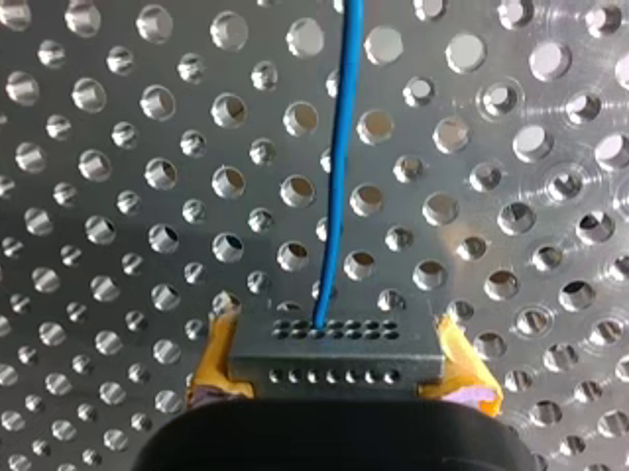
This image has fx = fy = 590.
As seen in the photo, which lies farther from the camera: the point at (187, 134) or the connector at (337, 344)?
point at (187, 134)

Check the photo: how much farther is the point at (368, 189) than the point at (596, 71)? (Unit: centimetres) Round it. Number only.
2

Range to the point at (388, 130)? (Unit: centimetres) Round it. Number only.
16

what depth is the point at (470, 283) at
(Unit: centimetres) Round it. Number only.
17

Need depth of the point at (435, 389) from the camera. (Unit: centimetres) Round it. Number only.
11

